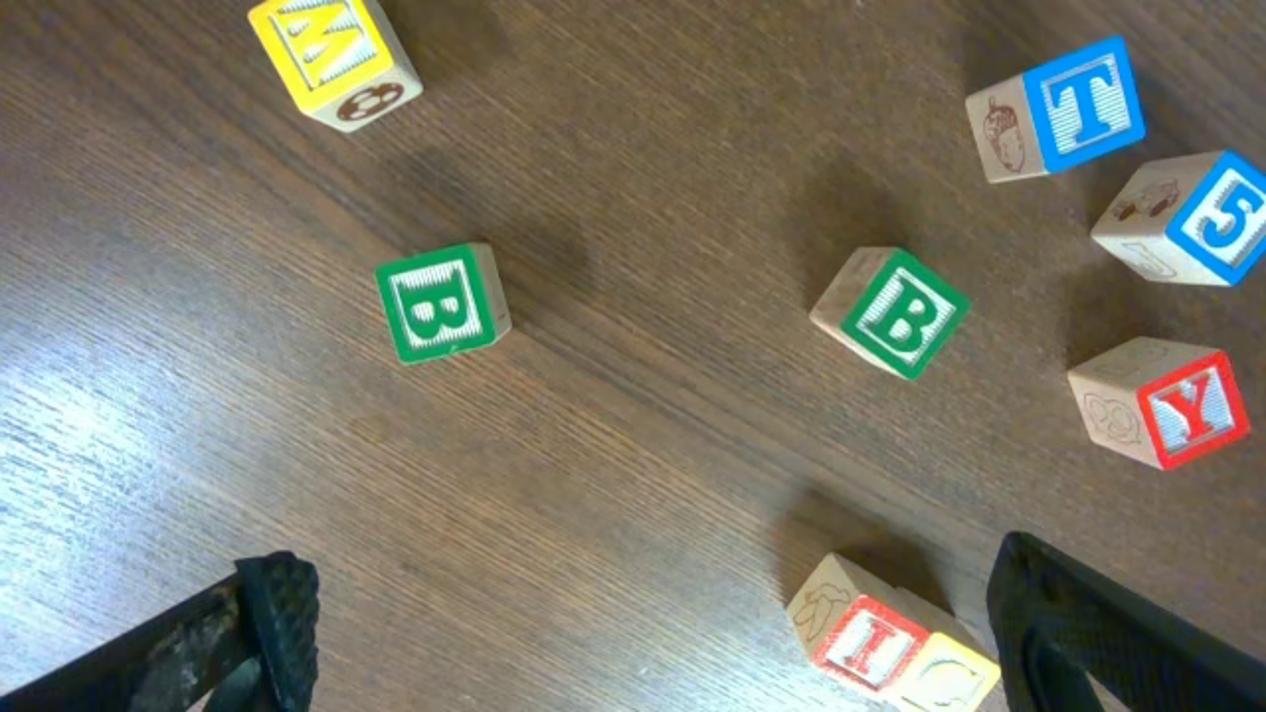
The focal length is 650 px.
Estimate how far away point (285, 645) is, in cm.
8.0
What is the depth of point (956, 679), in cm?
21.5
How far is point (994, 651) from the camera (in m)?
0.087
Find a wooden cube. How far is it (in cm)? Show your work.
Location: (1158, 394)
Edges: (1136, 339), (1185, 462)
Apparent span = sqrt((1185 - 1136)^2 + (462 - 339)^2) = 132 px
Actual span ≈ 4.4 cm
Depth = focal length * actual span / apparent span = 650 * 4.4 / 132 = 21.7 cm
